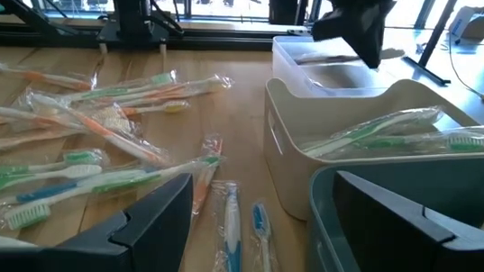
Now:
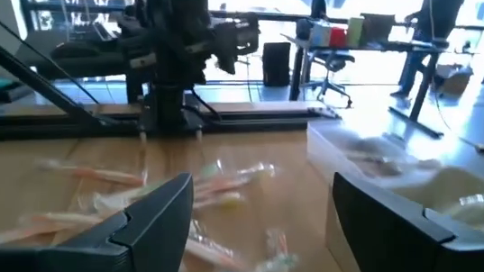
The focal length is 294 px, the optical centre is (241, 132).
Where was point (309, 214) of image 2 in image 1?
[255, 124]
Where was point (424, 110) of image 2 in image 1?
[435, 55]
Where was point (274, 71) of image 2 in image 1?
[281, 8]
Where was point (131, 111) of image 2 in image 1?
[97, 24]
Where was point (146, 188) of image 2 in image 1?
[93, 93]
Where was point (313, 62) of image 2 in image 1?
out of view
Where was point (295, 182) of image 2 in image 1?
[250, 96]
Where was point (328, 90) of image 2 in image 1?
hidden
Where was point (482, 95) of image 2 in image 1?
out of view
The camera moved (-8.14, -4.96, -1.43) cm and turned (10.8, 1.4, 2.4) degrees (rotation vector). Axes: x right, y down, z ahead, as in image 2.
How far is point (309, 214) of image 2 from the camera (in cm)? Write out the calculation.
Same point in image 1: (255, 124)
Lens distortion: small
Corrected for the turn = (255, 124) rotated by (-10.8, -1.4, -2.4) degrees = (249, 179)
Parallax in x = 249 - 309 = -60 px
Pixels from centre = 249 - 241 = 8 px
Depth = (focal length * move right - pixels from centre * move ahead) / parallax = (294 * (-8.14) - 8 * (-1.43)) / (-60) = (-2393.16 - (-11.44)) / (-60) = -2381.72 / (-60) = 39.7 cm
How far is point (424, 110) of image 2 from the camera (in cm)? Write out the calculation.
Same point in image 1: (435, 55)
Lens distortion: small
Corrected for the turn = (435, 55) rotated by (-10.8, -1.4, -2.4) degrees = (417, 105)
Parallax in x = 417 - 424 = -7 px, too small to triangulate
Depth: about 323.5 cm
